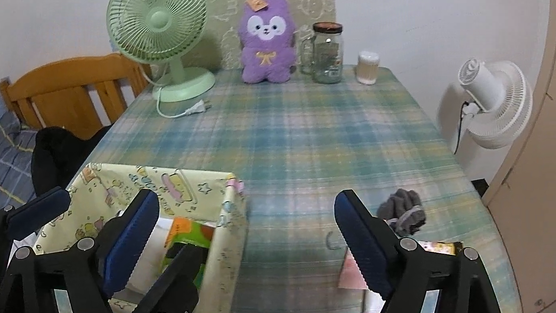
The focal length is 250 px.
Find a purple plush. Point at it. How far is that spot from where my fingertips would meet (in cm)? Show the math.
Where the fingertips would meet: at (248, 193), depth ~ 12.9 cm
Purple plush: at (267, 31), depth ~ 54.5 cm
Ahead = object depth - fingertip depth = 54.5 - 12.9 = 41.6 cm
Right of the fingertips ~ 4.8 cm
Down from the fingertips ~ -25.6 cm
Straight-line distance = sqrt(ahead**2 + right**2 + down**2) = sqrt(41.6**2 + 4.8**2 + (-25.6)**2) = 49.1 cm
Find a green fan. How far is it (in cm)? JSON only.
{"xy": [157, 7], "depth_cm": 41.6}
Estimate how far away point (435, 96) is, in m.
0.66
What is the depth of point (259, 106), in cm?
51.4
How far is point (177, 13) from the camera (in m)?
0.44
